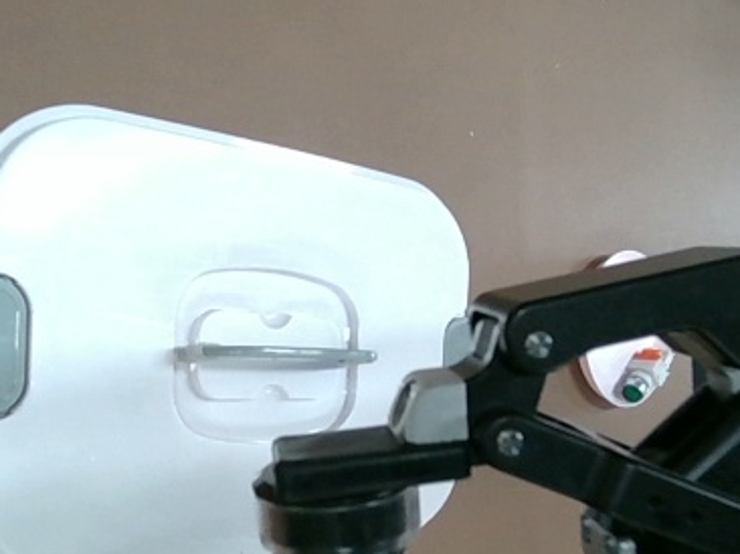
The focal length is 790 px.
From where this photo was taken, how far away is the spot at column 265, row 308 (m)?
0.439 m
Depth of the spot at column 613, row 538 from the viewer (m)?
0.175 m
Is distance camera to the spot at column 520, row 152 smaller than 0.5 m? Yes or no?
No
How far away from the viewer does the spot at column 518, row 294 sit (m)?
0.182 m
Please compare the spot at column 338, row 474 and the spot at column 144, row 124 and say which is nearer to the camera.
The spot at column 338, row 474
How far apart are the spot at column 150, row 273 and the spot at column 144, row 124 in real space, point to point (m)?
0.075 m
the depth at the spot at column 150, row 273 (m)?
0.394 m
